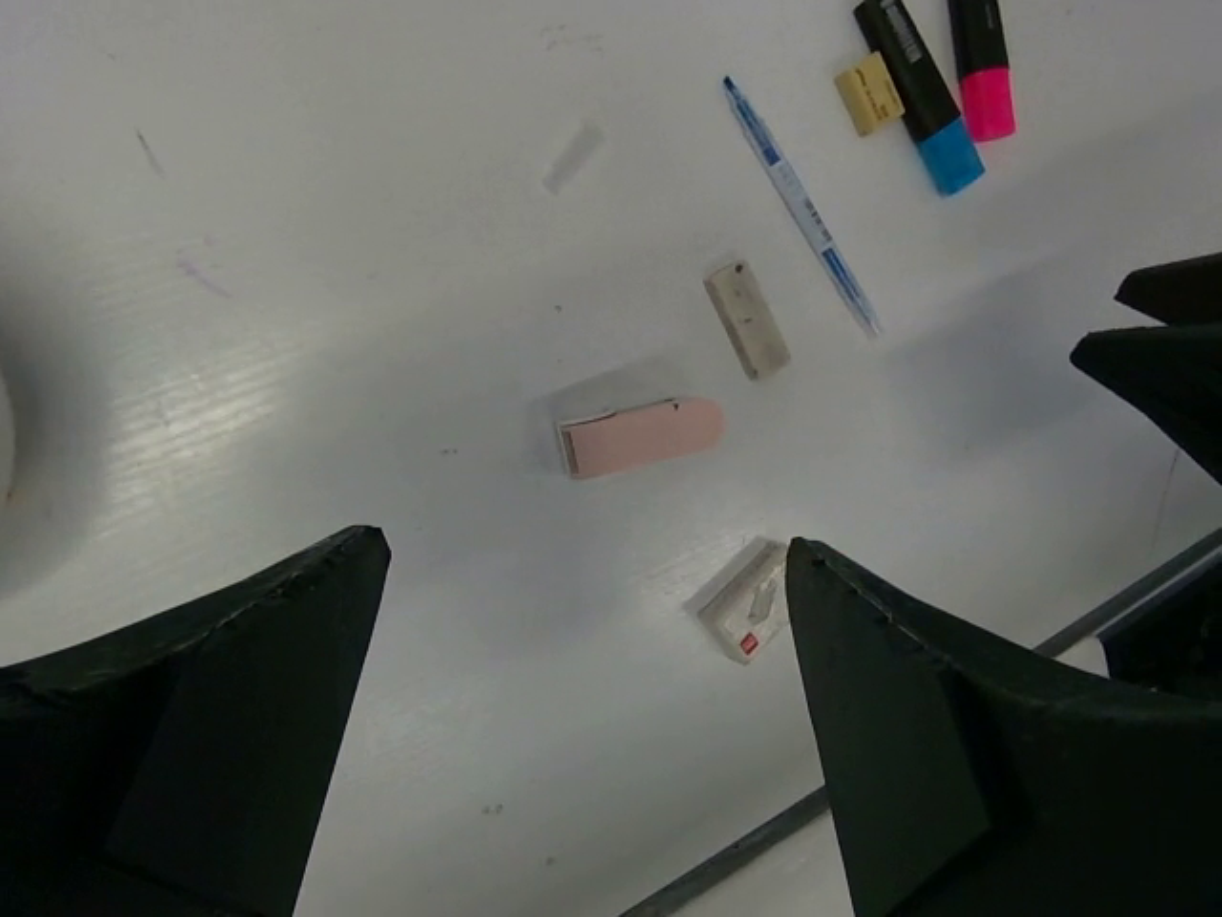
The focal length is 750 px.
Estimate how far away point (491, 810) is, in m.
0.33
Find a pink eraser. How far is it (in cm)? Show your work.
Pixel: (673, 428)
Edges: (563, 453), (722, 419)
Size in pixels = sqrt((722 - 563)**2 + (453 - 419)**2) = 163 px
True size ~ 6.8 cm
Depth = focal length * true size / size in pixels = 750 * 6.8 / 163 = 31.3 cm
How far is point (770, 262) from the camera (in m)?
0.36
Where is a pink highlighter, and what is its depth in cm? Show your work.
Pixel: (982, 56)
Edges: (960, 72), (1009, 65)
Size in pixels = sqrt((1009 - 960)**2 + (72 - 65)**2) = 49 px
True size ~ 2.5 cm
Depth = focal length * true size / size in pixels = 750 * 2.5 / 49 = 38.3 cm
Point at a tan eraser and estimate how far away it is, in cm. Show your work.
Pixel: (867, 90)
Edges: (856, 65), (883, 124)
Size in pixels = sqrt((883 - 856)**2 + (124 - 65)**2) = 65 px
True size ~ 3.0 cm
Depth = focal length * true size / size in pixels = 750 * 3.0 / 65 = 34.6 cm
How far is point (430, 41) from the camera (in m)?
0.30
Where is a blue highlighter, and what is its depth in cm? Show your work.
Pixel: (936, 125)
Edges: (903, 100), (944, 80)
Size in pixels = sqrt((944 - 903)**2 + (100 - 80)**2) = 46 px
True size ~ 2.4 cm
Depth = focal length * true size / size in pixels = 750 * 2.4 / 46 = 39.1 cm
